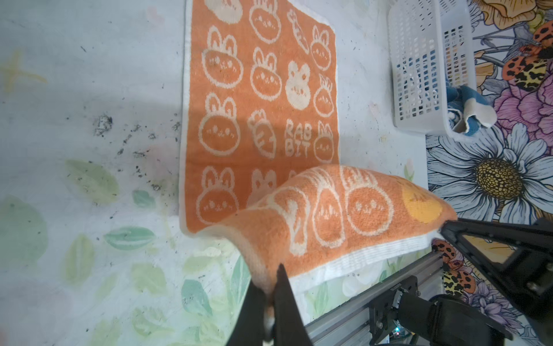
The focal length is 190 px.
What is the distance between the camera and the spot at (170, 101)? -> 199 millimeters
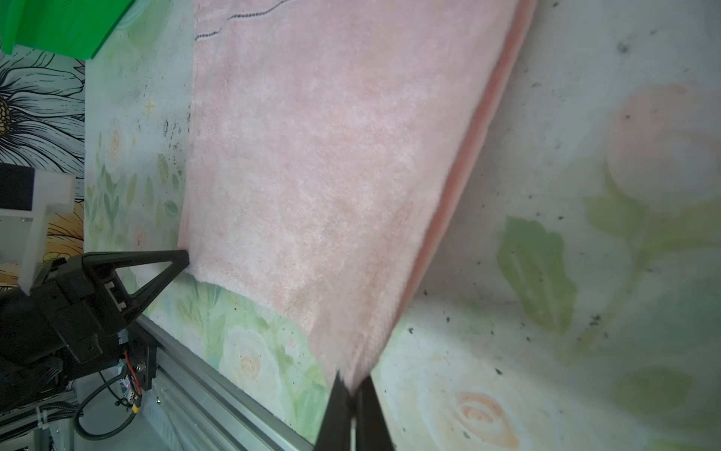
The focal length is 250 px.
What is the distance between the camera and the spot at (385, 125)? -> 145 millimeters
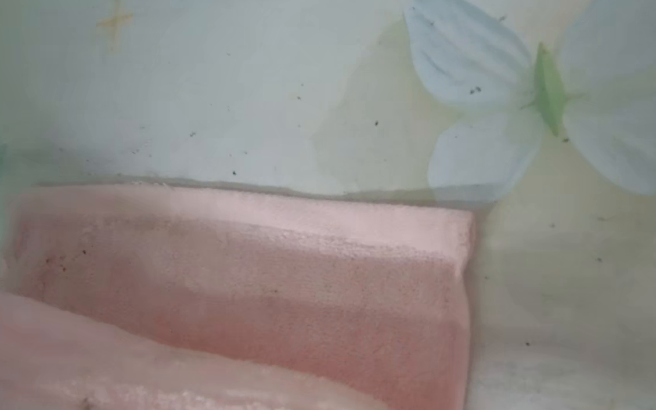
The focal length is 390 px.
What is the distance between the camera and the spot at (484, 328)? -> 125 millimeters
